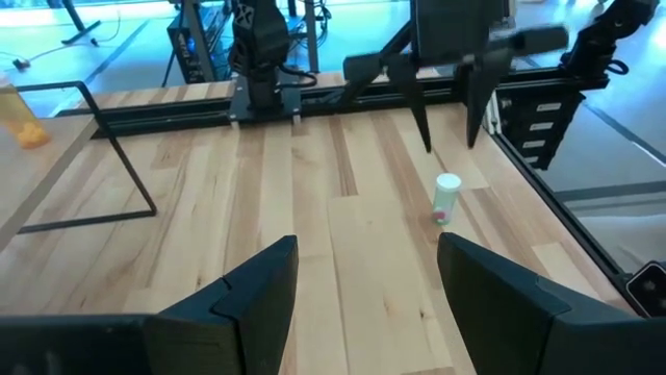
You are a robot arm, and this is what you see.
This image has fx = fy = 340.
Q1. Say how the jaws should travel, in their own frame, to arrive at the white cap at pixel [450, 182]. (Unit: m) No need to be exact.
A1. 0.11 metres right, 0.06 metres down, 0.26 metres forward

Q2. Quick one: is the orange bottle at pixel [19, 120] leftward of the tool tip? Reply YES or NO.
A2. YES

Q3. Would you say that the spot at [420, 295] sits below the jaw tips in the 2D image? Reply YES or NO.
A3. YES

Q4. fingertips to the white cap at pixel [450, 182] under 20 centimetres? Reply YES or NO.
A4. NO

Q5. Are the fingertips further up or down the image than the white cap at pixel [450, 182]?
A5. down

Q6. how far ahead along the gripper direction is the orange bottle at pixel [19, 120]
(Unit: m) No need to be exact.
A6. 0.19 metres

